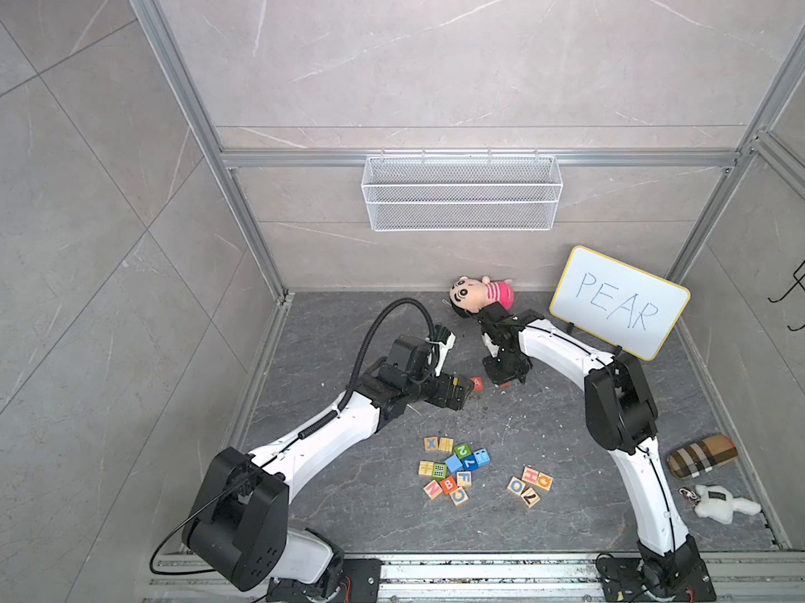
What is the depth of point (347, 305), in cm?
119.3
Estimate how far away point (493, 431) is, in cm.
94.7
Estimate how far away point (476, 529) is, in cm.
81.3
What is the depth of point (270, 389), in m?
1.02
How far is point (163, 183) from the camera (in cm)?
78.8
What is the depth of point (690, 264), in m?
1.17
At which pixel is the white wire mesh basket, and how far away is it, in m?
(397, 200), 0.955 m
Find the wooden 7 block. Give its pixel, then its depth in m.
(530, 497), 0.838 m
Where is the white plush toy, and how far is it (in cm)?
(716, 504), 81.2 cm
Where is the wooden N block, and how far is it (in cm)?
(434, 489), 84.9 cm
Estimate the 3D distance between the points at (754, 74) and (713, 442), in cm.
76.9
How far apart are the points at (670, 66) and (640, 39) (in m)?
0.09
